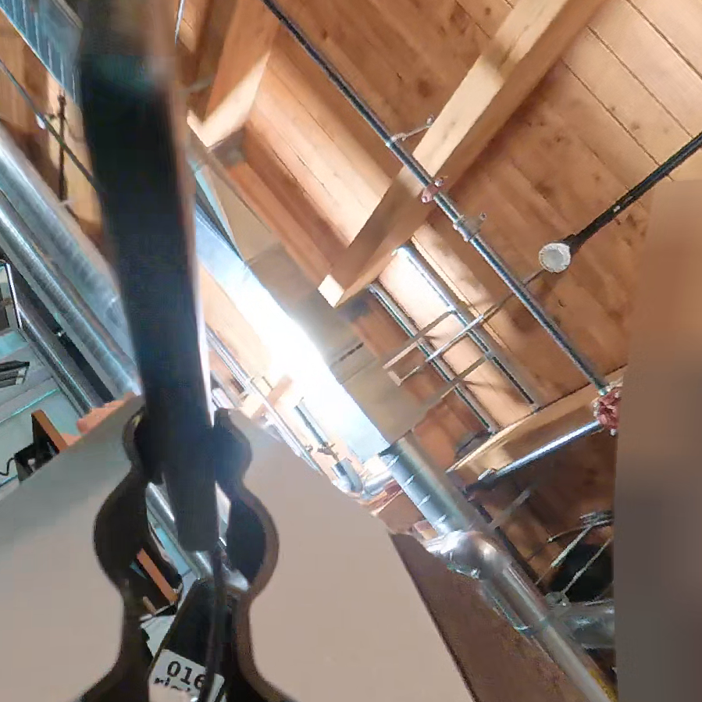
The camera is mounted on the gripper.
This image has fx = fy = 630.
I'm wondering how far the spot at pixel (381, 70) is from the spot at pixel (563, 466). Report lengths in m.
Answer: 2.16 metres
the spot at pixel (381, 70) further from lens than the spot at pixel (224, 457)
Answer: Yep
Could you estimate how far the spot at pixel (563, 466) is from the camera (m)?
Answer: 3.61 metres
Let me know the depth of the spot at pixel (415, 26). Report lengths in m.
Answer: 3.14 metres
